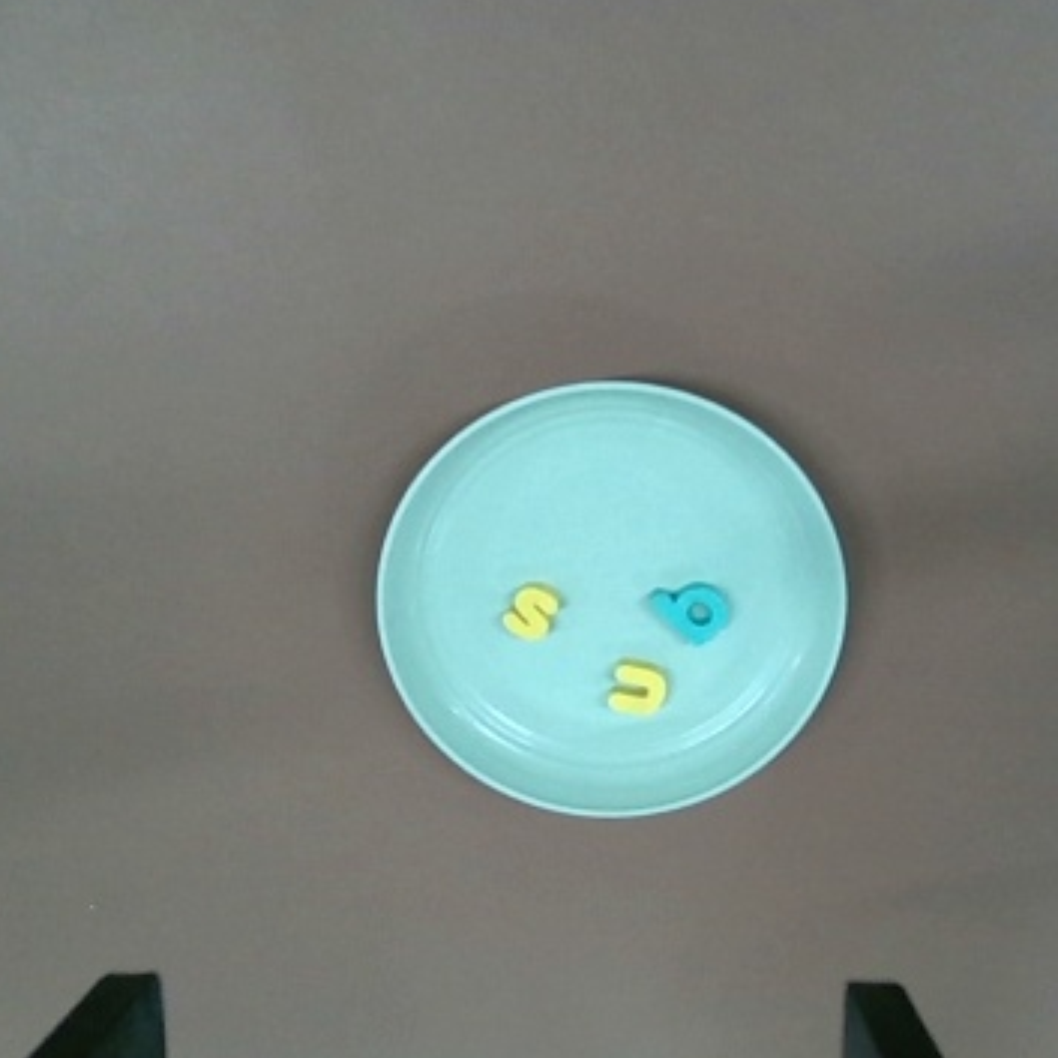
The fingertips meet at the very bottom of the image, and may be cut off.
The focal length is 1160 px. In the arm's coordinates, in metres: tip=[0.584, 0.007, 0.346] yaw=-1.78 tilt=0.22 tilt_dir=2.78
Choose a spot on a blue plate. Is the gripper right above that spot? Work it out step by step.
Blue plate: pixel (615, 499)
Where the gripper would land: (583, 459)
Error right in the image ≈ 0.013 m
Error up in the image ≈ -0.018 m
Image right, in the arm's axes = (cos(yaw), sin(yaw)) = (cos(-1.78), sin(-1.78)) = (-0.208, -0.978)
Image up, in the arm's axes = (-sin(yaw), cos(yaw)) = (0.978, -0.208)
Move = error right · image right + error up · image up = 0.013 · (-0.208, -0.978) + (-0.018) · (0.978, -0.208) = (-0.020, -0.009) m
Goal = tip + move = (0.584, 0.007) + (-0.020, -0.009) = (0.564, -0.002) m
Distance to move = √((-0.020)² + (-0.009)²) = 0.022 m
Lined up (within 0.02 m)? 0.022 ≥ 0.02, so no
